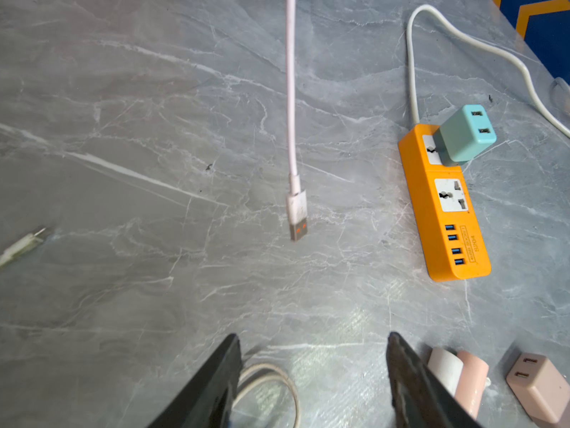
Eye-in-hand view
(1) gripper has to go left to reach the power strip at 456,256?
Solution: no
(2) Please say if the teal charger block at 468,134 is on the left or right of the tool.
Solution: right
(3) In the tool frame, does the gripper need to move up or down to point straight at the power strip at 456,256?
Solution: down
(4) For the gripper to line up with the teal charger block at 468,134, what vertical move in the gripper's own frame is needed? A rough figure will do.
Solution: up by 46 mm
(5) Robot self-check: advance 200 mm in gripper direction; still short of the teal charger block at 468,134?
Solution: no
